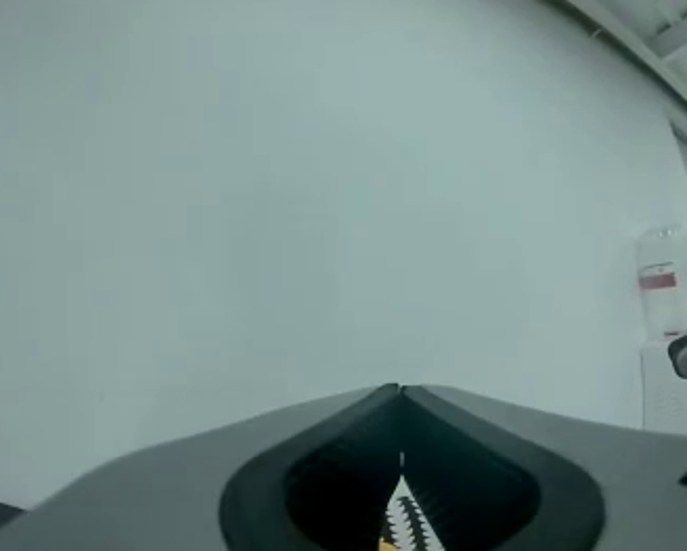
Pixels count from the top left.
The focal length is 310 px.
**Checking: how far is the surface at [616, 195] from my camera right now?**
Approximately 104.6 cm.

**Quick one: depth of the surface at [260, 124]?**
Approximately 67.8 cm.

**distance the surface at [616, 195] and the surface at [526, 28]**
Approximately 90.5 cm.

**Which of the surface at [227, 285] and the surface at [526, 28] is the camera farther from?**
The surface at [526, 28].

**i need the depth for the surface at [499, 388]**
Approximately 76.0 cm.

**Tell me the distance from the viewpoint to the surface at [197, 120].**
Approximately 63.9 cm.

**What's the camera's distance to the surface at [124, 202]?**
Approximately 58.4 cm.

